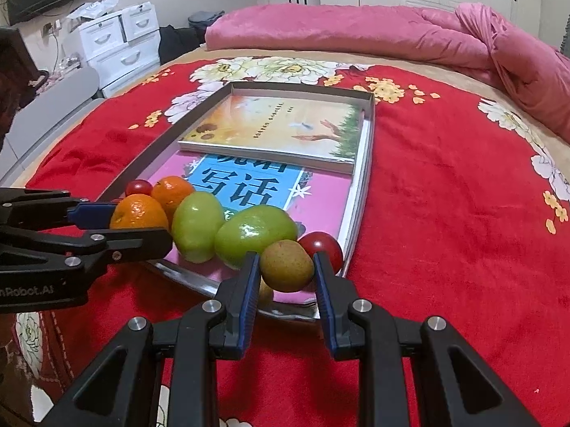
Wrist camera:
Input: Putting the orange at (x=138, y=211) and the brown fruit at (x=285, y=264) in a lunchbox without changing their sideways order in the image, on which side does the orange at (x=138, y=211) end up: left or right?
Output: Left.
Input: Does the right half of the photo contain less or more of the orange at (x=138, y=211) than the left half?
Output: Less.
